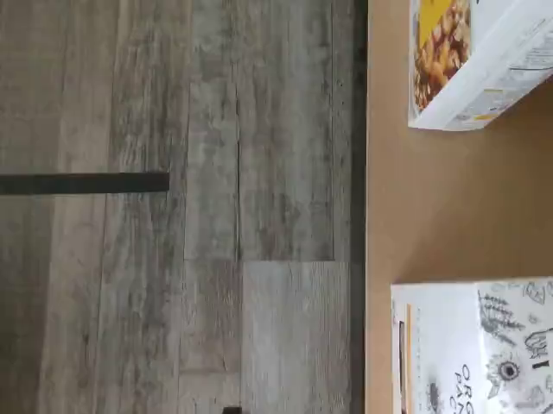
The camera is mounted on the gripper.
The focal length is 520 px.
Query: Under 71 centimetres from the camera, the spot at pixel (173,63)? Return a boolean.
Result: true
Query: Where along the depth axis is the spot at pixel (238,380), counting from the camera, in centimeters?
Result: Its depth is about 45.2 centimetres.
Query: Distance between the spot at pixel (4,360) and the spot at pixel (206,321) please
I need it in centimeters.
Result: The distance is about 17.9 centimetres.
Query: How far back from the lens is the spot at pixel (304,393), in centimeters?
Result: Roughly 45.0 centimetres.
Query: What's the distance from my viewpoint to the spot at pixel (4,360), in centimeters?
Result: It's roughly 45.8 centimetres from the lens.
